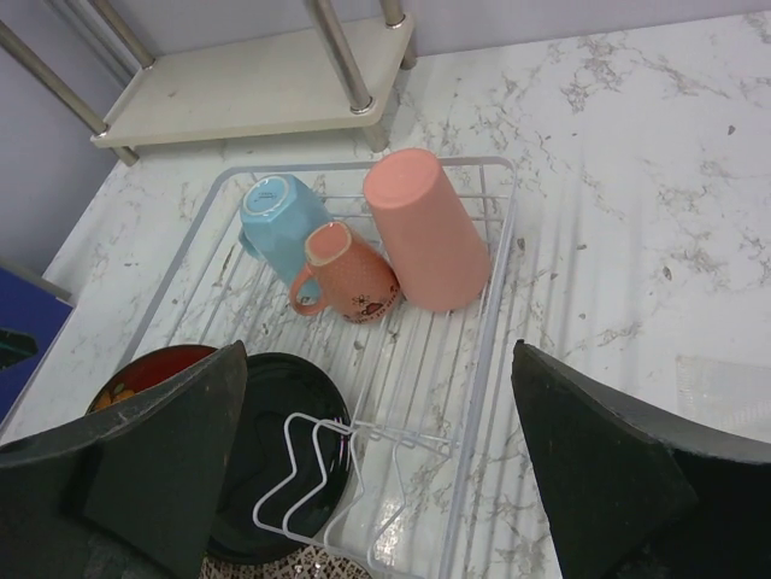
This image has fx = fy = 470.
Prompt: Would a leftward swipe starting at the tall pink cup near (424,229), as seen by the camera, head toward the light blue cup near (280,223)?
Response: Yes.

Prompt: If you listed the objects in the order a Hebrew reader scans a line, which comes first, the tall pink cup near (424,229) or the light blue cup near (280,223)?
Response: The tall pink cup.

